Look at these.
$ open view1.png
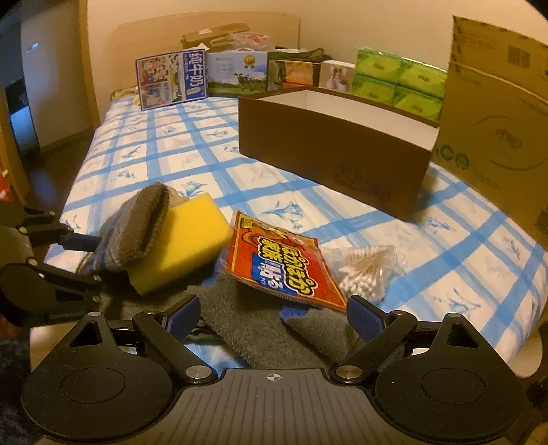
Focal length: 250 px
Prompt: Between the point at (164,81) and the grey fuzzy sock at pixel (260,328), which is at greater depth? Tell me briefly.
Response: The point at (164,81).

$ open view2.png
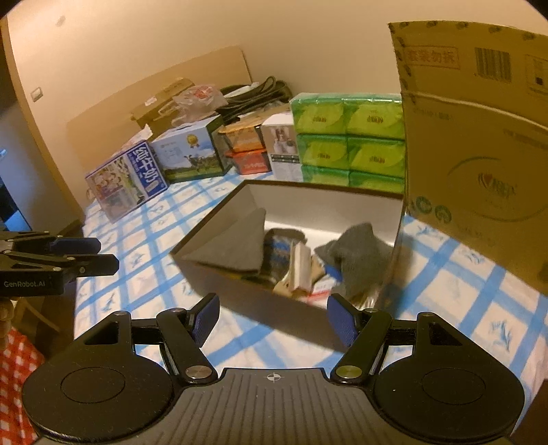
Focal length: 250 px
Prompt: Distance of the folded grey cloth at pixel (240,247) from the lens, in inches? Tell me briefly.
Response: 17.9 inches, roughly.

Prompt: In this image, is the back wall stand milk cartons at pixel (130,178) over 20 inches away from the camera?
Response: Yep.

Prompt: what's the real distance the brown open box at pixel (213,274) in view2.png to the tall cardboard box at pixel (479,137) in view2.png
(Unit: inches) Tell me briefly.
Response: Looks like 17.9 inches.

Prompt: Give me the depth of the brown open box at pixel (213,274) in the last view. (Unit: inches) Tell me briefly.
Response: Roughly 14.3 inches from the viewpoint.

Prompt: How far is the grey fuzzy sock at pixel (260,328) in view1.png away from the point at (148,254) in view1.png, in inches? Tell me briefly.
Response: roughly 4.7 inches

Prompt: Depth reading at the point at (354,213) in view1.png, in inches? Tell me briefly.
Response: It's 14.0 inches away.

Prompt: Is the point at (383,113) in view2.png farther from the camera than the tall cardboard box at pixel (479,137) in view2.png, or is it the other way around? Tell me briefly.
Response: The point at (383,113) in view2.png is more distant.

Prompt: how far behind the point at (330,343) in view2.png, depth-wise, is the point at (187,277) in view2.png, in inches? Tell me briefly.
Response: It's 4.7 inches farther away.

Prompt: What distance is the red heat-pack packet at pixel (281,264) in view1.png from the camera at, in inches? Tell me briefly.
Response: I'd say 8.3 inches.

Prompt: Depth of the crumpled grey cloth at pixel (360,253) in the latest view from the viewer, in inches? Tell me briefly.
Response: Roughly 13.0 inches.

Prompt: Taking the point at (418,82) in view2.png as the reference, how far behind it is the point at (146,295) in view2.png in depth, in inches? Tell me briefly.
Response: I'd say 8.5 inches.

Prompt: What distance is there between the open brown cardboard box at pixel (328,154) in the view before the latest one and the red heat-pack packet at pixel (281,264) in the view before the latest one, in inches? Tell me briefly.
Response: It comes to 9.1 inches.

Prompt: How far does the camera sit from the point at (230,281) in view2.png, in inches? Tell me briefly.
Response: Somewhere near 13.5 inches.

